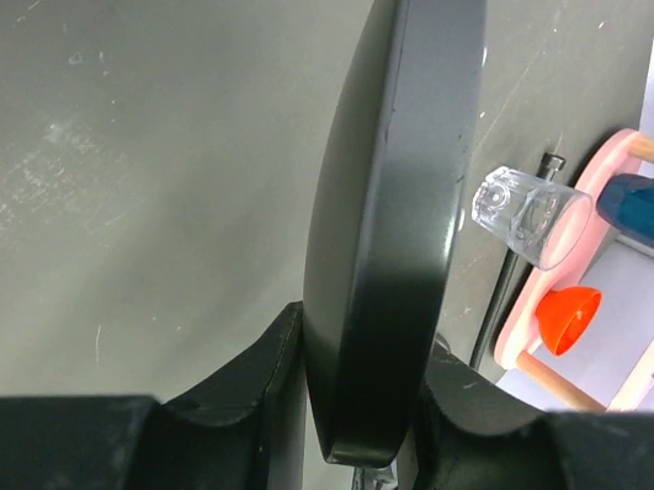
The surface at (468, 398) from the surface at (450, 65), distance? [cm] 5.2
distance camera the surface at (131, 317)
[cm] 29.5
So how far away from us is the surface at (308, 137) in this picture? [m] 0.313
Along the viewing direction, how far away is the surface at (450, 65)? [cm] 7.1
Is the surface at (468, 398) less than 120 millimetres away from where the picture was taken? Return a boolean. true
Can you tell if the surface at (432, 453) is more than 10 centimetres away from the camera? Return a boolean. false
